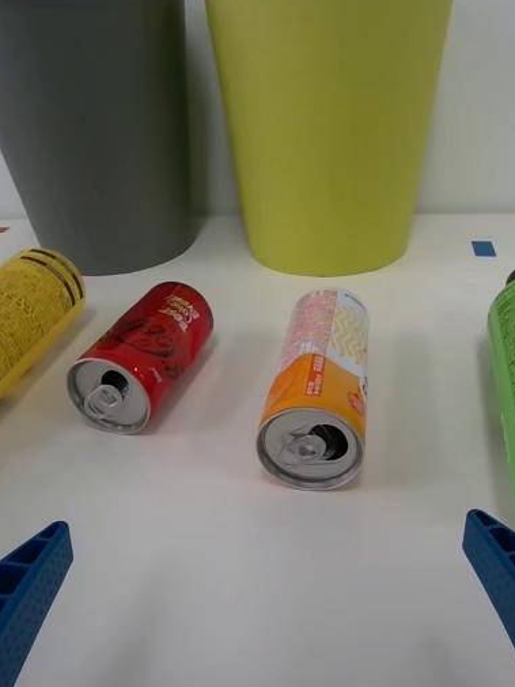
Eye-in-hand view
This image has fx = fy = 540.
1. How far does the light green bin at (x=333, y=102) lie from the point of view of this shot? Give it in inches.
15.5
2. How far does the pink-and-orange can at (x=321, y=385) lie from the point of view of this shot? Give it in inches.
10.1
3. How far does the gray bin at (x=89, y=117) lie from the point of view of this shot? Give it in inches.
16.9
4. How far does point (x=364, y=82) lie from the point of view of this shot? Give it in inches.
15.2
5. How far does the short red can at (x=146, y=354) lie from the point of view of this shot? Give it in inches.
12.1
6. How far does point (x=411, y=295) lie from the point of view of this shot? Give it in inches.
17.3
